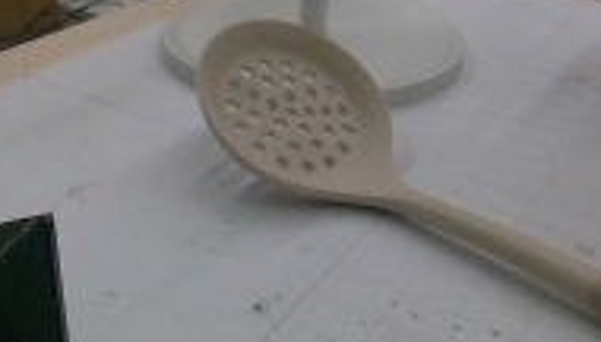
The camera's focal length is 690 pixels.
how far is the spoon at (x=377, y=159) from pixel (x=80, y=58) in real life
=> The distance is about 9.1 in.
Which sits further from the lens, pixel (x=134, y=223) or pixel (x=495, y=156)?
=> The more distant is pixel (x=495, y=156).
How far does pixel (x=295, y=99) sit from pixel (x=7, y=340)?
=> Estimated: 11.0 in.
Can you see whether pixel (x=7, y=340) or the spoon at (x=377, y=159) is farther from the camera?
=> The spoon at (x=377, y=159) lies farther out.
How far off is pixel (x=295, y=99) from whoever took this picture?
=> That's 13.7 in.
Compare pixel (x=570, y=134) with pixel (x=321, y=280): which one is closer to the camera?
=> Pixel (x=321, y=280) is nearer.
